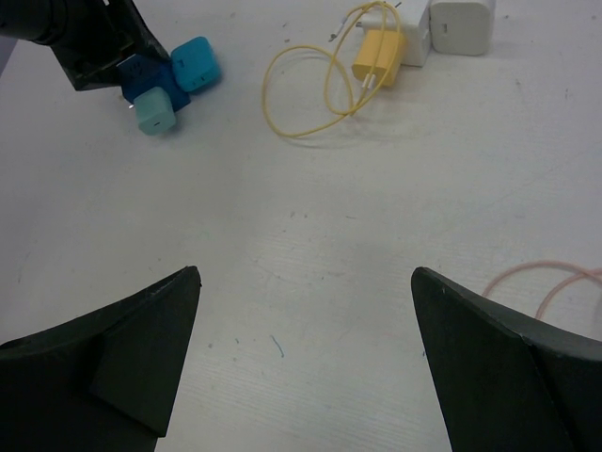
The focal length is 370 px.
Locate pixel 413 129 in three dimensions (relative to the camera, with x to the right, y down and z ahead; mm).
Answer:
(106, -104, 375)

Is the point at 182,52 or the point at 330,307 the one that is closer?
the point at 330,307

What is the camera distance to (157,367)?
109mm

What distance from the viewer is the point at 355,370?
328mm

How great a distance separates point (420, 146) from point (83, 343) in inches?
13.76

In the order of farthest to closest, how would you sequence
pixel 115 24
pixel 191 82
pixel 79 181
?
pixel 79 181 → pixel 191 82 → pixel 115 24

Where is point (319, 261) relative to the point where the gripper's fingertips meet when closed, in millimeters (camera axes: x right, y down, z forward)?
(12, 11, 218)

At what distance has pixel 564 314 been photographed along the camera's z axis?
290 millimetres

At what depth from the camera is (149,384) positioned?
0.103m

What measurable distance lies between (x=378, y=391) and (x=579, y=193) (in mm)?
240

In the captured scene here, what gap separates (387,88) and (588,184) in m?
0.210

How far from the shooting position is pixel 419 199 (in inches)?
13.90

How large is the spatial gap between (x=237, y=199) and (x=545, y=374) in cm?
37.9

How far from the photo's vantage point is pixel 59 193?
0.519 m

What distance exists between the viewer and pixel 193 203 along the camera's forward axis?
43.8 cm

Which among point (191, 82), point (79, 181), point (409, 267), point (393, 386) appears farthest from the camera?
point (79, 181)

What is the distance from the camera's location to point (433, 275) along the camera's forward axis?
0.422 feet

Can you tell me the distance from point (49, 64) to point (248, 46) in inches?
15.23

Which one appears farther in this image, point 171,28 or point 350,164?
point 171,28

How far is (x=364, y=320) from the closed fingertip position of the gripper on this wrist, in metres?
0.205

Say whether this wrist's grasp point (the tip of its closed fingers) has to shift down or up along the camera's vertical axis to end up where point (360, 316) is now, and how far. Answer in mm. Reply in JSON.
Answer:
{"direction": "down", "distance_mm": 60}

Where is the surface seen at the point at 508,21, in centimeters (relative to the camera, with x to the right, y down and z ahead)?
(20.5, -21.6, 37.5)

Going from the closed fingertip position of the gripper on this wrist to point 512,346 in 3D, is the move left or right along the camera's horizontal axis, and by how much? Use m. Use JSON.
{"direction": "right", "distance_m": 0.044}

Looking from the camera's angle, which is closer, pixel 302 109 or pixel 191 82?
pixel 302 109

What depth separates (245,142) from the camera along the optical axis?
438 mm

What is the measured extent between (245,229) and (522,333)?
0.346 metres

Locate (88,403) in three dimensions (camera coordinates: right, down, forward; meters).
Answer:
(-0.045, 0.035, 0.076)
